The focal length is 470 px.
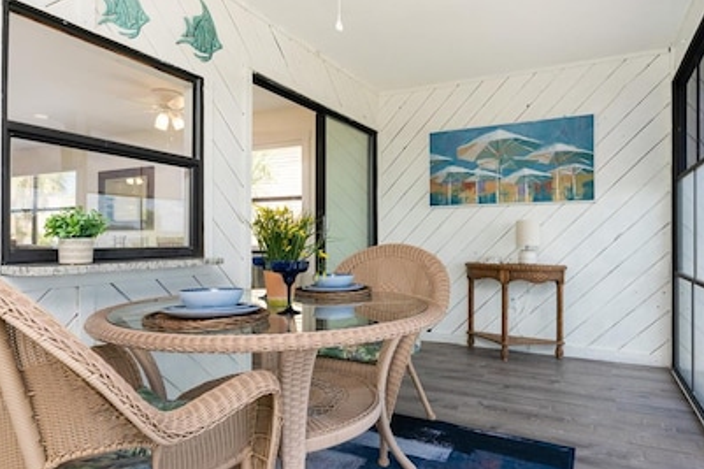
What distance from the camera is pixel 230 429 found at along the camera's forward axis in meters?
1.28

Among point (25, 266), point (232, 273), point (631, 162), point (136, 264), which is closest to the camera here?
point (25, 266)

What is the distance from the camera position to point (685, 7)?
3.02 m

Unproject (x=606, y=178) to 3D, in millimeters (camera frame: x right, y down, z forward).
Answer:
(2183, -482, 3964)

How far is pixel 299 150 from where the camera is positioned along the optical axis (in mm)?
5399

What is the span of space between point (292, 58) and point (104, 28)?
1.54 meters

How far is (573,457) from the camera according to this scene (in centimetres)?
221

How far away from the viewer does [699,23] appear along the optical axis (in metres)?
2.72

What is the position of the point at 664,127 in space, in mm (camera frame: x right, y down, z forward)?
(2536, -868, 3732)

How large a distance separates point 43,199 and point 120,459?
139cm

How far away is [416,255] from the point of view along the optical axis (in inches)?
94.5

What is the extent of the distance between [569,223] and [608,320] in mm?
878

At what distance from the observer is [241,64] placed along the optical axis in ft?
10.1

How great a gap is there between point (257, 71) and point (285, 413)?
2.50 metres

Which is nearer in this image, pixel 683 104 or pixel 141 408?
pixel 141 408

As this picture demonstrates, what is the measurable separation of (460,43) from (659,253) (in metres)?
2.35

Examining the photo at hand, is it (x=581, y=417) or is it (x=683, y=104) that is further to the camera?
(x=683, y=104)

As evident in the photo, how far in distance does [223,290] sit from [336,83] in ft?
10.0

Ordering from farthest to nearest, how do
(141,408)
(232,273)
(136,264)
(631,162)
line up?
1. (631,162)
2. (232,273)
3. (136,264)
4. (141,408)

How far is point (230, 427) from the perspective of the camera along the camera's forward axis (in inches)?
50.2

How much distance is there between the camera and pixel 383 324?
4.56ft

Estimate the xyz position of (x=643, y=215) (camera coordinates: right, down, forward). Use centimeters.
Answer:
(242, -16, 383)

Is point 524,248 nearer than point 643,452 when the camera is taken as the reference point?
No
